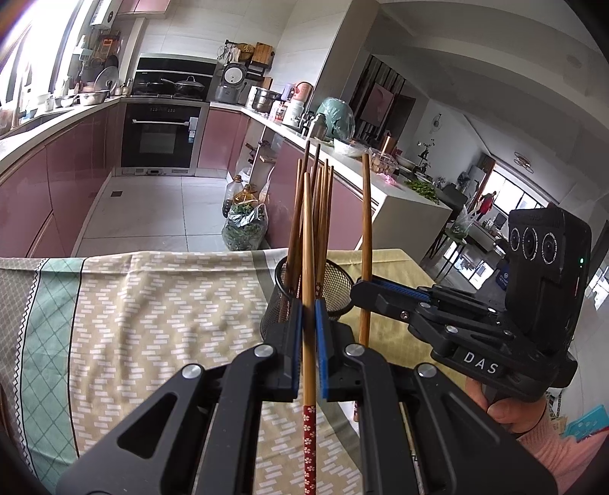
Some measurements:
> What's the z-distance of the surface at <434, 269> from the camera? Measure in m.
2.805 m
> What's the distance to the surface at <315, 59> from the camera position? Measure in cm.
148.0 cm
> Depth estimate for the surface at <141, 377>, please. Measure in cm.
16.4 cm
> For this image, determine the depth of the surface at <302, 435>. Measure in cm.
18.0 cm
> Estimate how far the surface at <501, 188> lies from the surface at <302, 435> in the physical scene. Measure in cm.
691.5 cm
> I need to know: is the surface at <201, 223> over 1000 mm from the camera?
yes
